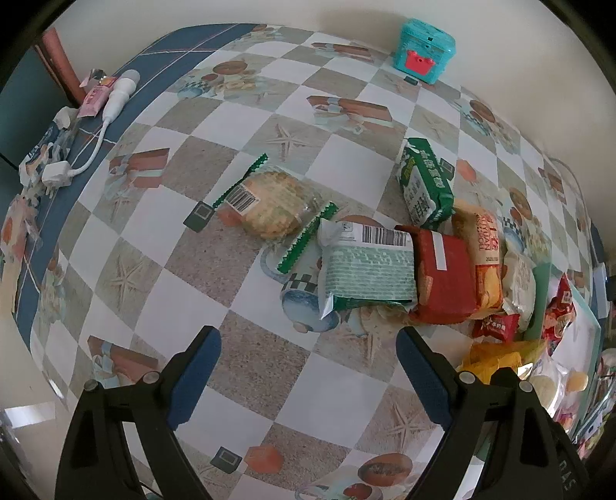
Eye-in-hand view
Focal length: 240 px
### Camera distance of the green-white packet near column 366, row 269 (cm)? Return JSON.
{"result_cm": 14.7}

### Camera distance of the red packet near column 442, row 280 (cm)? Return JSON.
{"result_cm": 14.0}

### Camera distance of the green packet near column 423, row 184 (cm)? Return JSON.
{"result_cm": 15.0}

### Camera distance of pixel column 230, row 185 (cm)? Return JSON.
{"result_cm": 18.4}

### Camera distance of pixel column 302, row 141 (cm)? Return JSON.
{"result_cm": 19.8}

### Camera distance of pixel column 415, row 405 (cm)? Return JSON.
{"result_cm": 15.1}

